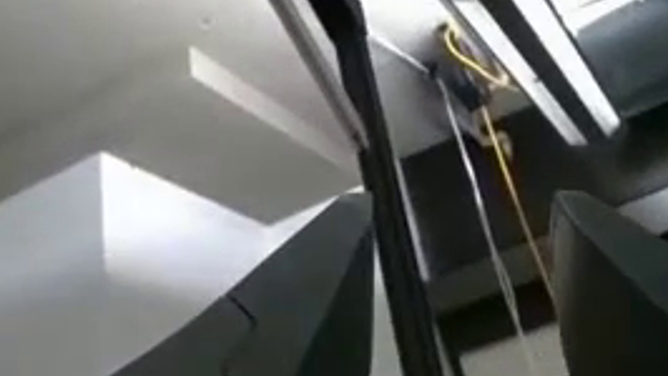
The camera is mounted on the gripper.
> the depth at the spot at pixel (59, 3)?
approx. 2.33m
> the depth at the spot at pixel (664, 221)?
approx. 3.12m
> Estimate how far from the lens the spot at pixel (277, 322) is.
approx. 0.07m
